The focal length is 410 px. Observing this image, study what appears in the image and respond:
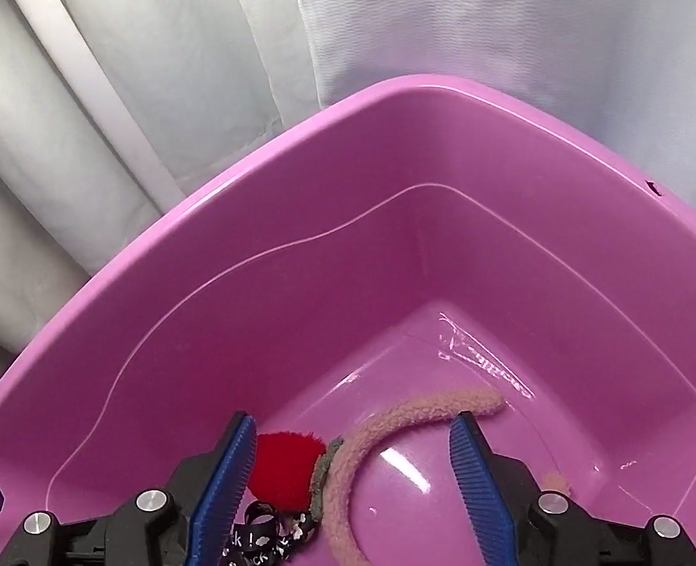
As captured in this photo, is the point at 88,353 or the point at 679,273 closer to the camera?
the point at 679,273

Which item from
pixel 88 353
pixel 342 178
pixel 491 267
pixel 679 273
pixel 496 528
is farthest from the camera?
pixel 491 267

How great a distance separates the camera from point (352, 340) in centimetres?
29.3

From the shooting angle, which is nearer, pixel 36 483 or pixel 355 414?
pixel 36 483

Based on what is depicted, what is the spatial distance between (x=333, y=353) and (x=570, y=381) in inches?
6.48

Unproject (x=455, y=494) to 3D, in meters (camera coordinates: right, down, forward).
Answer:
(0.072, 0.139, 0.239)

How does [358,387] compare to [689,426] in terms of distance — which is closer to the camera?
[689,426]

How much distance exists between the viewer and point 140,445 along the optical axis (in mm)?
217

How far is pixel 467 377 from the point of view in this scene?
0.925 feet

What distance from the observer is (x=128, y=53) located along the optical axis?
0.262 metres

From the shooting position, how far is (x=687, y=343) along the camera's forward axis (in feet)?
0.430

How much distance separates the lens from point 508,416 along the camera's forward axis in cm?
25.9

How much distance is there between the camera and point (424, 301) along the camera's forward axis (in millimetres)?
311

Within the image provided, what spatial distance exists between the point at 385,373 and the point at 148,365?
0.172 m

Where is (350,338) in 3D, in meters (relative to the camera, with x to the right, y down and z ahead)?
(0.002, 0.039, 0.290)

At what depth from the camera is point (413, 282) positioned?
0.951 feet

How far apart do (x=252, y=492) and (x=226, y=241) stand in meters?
0.173

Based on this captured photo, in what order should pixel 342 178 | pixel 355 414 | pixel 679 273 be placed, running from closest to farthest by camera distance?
pixel 679 273, pixel 342 178, pixel 355 414

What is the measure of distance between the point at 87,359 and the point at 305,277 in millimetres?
127

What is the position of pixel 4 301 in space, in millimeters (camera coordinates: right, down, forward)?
(-342, 7, 301)

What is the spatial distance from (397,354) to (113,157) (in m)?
0.324

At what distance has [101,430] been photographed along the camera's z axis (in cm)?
19.2

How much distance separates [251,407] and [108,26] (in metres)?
0.320
